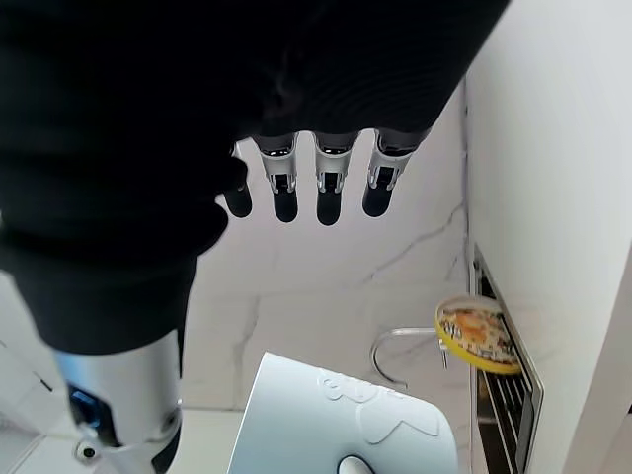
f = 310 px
Is the spot at (x=60, y=284) set back farther from the camera than the spot at (x=600, y=153)? Return a boolean. False
Find which of the spot at (x=382, y=179) and the spot at (x=74, y=337) lies farther from the camera. The spot at (x=382, y=179).
What's the camera's distance to the spot at (x=331, y=98)? 79 millimetres.
